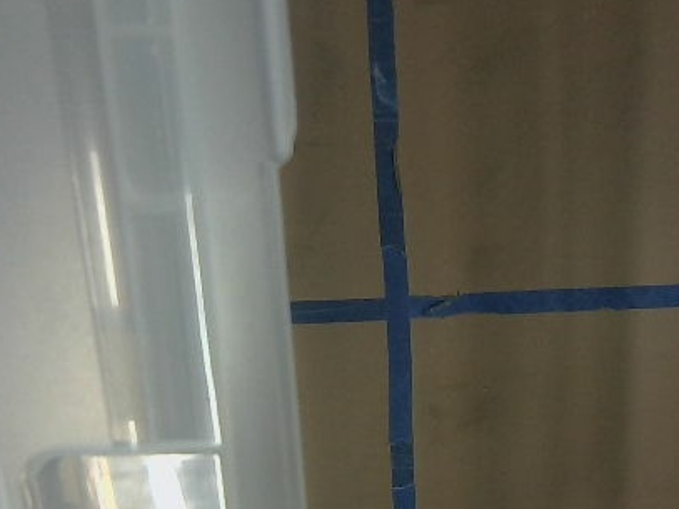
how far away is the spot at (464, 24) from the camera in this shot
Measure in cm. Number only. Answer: 29.6
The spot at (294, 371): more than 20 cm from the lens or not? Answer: Yes.
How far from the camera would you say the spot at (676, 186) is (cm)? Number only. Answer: 30.3
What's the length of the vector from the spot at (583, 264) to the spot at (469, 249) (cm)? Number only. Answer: 4.7
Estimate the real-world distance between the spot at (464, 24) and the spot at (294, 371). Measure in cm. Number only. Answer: 15.6
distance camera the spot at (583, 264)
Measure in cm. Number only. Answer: 31.3
